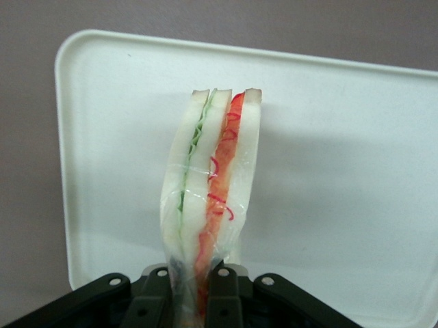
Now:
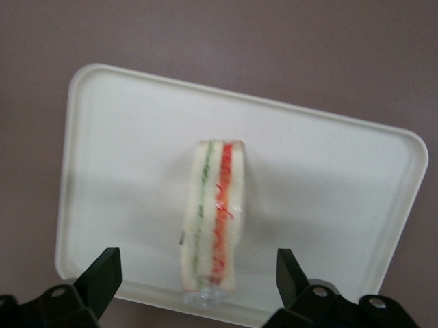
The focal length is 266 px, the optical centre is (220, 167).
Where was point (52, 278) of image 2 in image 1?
hidden
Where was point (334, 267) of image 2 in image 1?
[399, 257]
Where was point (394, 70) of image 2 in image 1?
out of view
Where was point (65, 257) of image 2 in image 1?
[78, 273]
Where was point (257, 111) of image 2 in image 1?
[300, 73]
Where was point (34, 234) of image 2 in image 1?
[38, 249]
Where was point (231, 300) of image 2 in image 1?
hidden
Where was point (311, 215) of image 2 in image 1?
[371, 199]
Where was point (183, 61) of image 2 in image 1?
[199, 16]
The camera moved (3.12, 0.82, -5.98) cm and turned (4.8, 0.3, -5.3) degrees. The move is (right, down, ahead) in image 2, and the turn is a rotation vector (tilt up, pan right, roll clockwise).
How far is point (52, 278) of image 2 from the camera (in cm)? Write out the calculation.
In image 1: hidden, so can't triangulate
Depth by eye: about 33.7 cm
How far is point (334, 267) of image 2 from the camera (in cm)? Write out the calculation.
In image 1: (399, 257)
Lens distortion: small
Without the rotation = (399, 257) rotated by (-4.8, -0.3, 5.3) degrees = (393, 299)
Shift in x = 393 - 334 = 59 px
Pixels from centre = 393 - 220 = 173 px
Depth = (focal length * move right - pixels from centre * move ahead) / shift = (266 * 3.12 - 173 * (-5.98)) / 59 = (829.92 - (-1034.54)) / 59 = 1864.46 / 59 = 31.6 cm
